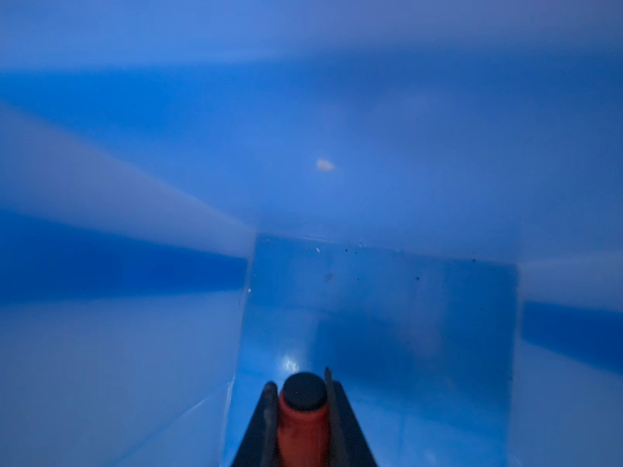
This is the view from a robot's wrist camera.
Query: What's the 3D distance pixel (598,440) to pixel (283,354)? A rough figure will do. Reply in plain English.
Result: About 4 inches, straight-line.
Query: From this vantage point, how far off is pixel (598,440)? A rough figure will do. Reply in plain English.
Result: The depth is 3 inches.
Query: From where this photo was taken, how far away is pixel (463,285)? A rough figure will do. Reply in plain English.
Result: Pixel (463,285) sits about 5 inches away.
